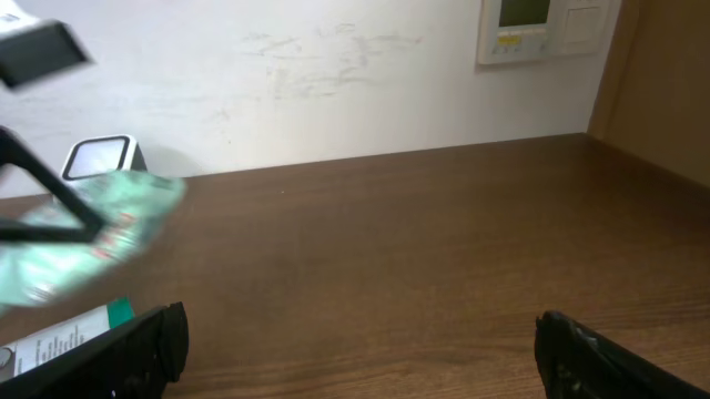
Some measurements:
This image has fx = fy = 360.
Right now, the pale green packet at column 40, row 266 is 21.2 centimeters from the gripper tips.
